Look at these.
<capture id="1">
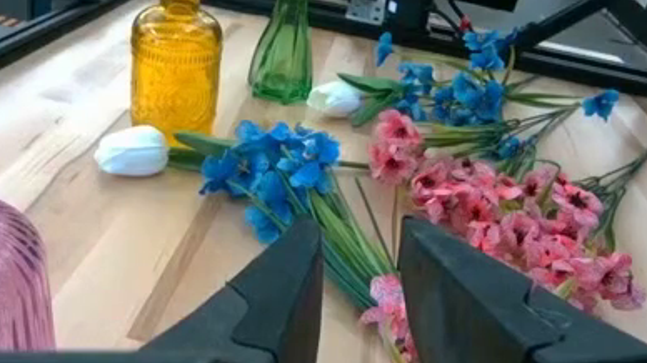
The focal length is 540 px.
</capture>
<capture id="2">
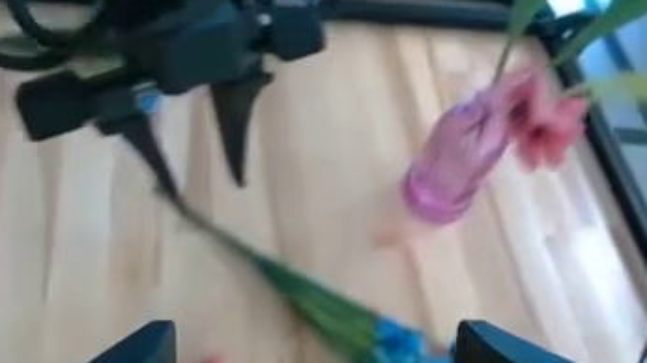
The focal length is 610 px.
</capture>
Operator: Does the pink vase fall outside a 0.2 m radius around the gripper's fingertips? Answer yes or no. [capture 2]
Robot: yes
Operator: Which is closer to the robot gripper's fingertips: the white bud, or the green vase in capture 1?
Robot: the white bud
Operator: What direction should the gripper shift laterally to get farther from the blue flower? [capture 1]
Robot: left
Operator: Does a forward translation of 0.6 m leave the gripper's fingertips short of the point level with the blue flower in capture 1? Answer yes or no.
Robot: no
